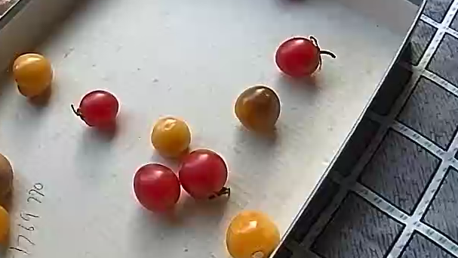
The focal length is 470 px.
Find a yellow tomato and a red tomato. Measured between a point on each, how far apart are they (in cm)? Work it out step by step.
Yellow tomato: at (250, 237), depth ≈ 19.8 cm
Red tomato: at (154, 185), depth ≈ 21.3 cm
Offset across the image ≈ 4.8 cm
Depth offset = 21.3 - 19.8 = 1.5 cm
Straight-line distance = √(offset across the image² + depth offset²) = √(4.8² + 1.5²) = 5.0 cm
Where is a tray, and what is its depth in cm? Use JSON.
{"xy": [163, 11], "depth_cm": 28.4}
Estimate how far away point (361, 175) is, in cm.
22.7
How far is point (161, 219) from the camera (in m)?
0.224
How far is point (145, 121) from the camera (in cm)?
24.9
